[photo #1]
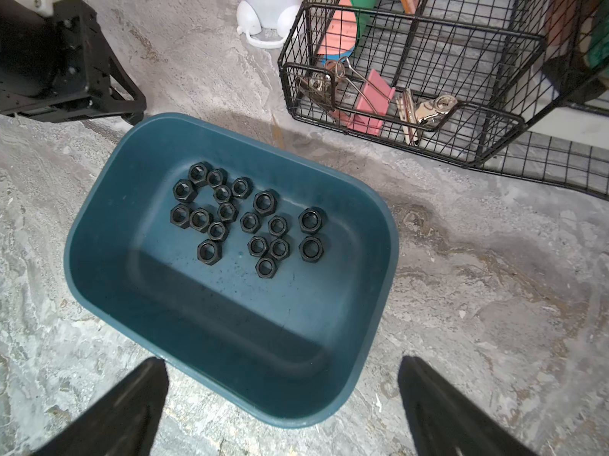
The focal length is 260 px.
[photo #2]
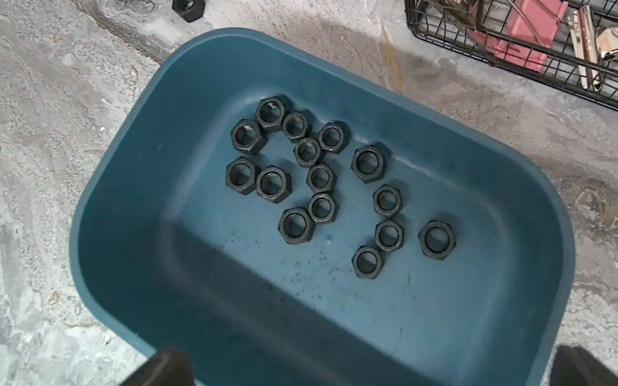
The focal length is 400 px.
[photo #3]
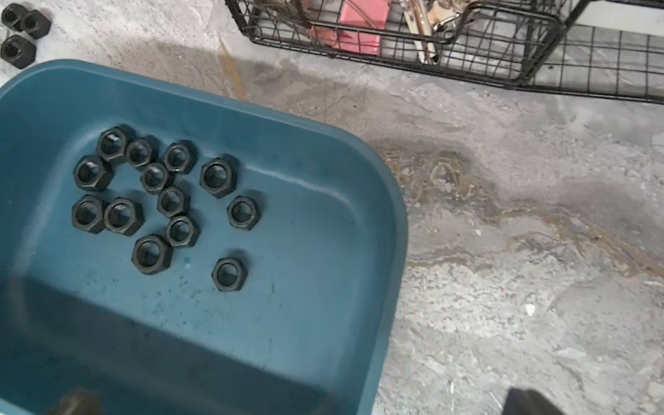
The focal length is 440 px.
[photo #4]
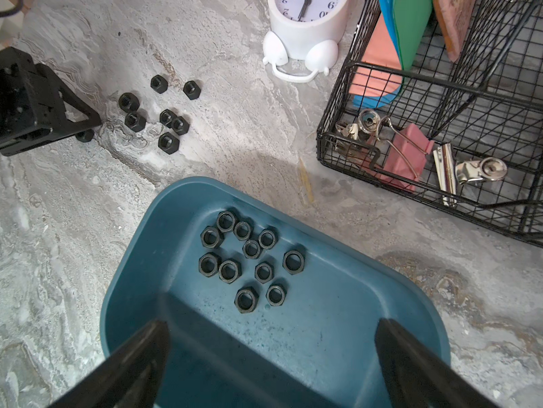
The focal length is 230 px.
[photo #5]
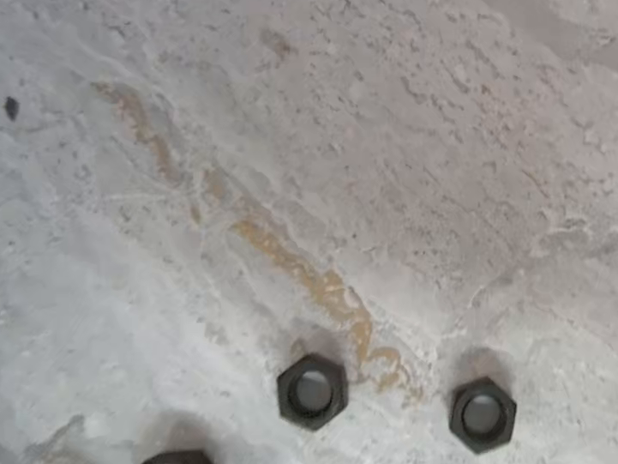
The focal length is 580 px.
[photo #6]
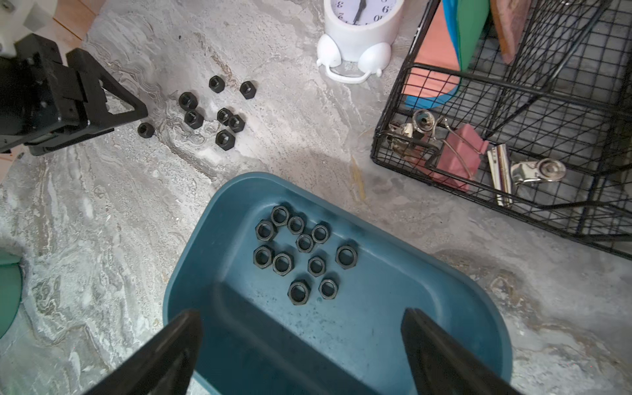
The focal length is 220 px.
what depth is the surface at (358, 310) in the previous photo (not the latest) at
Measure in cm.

Depth: 16.7 cm.

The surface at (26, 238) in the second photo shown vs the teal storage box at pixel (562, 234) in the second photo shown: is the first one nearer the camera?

no

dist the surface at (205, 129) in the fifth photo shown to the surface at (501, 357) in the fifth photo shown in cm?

Close to 10.4 cm.

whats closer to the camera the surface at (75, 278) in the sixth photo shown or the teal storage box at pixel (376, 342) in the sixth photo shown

Should be the teal storage box at pixel (376, 342) in the sixth photo shown.

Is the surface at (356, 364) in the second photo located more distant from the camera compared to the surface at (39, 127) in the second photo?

no

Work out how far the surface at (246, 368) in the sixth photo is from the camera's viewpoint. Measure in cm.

Roughly 20.0 cm.

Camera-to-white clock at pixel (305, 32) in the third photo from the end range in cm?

The depth is 23.1 cm.

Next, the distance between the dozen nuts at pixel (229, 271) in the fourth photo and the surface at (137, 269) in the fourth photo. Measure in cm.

My estimate is 8.2 cm.

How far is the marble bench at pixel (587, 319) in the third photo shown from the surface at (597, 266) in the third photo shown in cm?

Best guess: 2.9 cm.

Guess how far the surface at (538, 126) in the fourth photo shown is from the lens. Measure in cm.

20.8 cm from the camera.

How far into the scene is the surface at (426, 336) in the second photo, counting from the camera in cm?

It's 24.2 cm away.

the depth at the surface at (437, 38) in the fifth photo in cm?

Around 17.1 cm.

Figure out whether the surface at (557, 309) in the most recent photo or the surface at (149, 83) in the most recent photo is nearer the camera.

The surface at (557, 309) in the most recent photo is in front.

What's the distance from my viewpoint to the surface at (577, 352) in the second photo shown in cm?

It's roughly 8.2 cm from the lens.

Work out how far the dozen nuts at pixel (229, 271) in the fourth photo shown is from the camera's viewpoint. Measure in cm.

Its depth is about 23.5 cm.

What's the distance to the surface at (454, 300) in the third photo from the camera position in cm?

Estimated at 26.3 cm.

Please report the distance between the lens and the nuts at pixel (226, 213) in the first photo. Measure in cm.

Looks like 25.4 cm.

